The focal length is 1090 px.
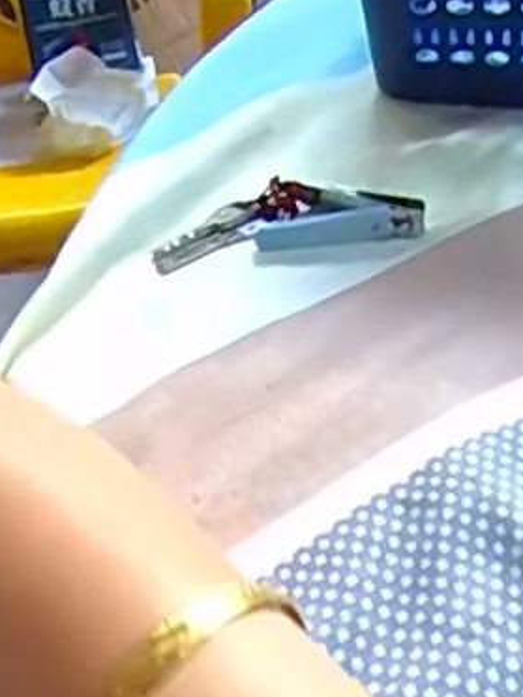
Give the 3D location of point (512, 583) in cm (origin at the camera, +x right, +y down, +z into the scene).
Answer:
(6.7, 6.2, 29.1)

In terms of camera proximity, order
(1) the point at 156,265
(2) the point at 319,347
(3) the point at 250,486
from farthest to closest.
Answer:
1. (1) the point at 156,265
2. (2) the point at 319,347
3. (3) the point at 250,486

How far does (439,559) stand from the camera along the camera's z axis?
0.969ft

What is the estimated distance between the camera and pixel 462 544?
0.30m

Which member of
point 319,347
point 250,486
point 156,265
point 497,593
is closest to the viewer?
point 497,593

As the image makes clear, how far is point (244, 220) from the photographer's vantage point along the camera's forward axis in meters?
0.43

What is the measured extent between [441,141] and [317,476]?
0.19m

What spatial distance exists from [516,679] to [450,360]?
0.367 ft

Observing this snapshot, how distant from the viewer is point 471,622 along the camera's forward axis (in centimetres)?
28.1

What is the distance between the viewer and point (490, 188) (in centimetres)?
42.5

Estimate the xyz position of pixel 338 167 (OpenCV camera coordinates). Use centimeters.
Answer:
(3.3, -7.7, 45.8)

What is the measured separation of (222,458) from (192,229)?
130 millimetres

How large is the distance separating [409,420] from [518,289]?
7.8 cm

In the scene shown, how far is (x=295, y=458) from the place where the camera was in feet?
1.09

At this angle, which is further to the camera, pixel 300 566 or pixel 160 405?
pixel 160 405

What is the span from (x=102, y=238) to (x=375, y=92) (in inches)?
6.42

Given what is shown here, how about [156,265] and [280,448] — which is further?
[156,265]

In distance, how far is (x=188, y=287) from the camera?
410mm

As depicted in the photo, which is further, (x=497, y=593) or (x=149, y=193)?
(x=149, y=193)

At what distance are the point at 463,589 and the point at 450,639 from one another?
0.60 inches

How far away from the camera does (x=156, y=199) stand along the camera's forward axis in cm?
44.1

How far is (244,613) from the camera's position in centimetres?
21.1

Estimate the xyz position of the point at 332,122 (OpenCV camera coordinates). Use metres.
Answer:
(0.032, -0.102, 0.486)
